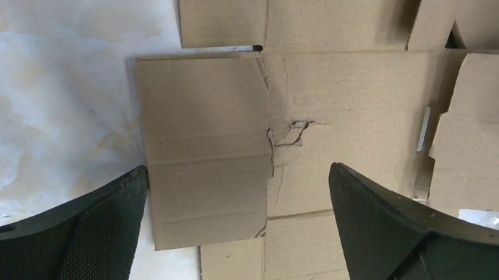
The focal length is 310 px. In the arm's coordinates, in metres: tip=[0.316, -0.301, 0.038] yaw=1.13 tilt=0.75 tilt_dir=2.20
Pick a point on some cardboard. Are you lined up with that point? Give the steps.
Cardboard: pixel (487, 149)
Spot straight below the gripper: (227, 161)
Error right in the picture ≈ 0.145 m
Error up in the picture ≈ 0.002 m
Picture right, in the arm's axes = (cos(yaw), sin(yaw)) = (cos(1.13), sin(1.13)) = (0.427, 0.904)
Picture up, in the arm's axes = (-sin(yaw), cos(yaw)) = (-0.904, 0.427)
Move = error right × picture right + error up × picture up = 0.145 × (0.427, 0.904) + 0.002 × (-0.904, 0.427) = (0.060, 0.132) m
Goal = tip + move = (0.316, -0.301) + (0.060, 0.132) = (0.376, -0.169) m
Distance to move = √(0.060² + 0.132²) = 0.145 m
Lined up (within 0.02 m)? 0.145 ≥ 0.02, so no
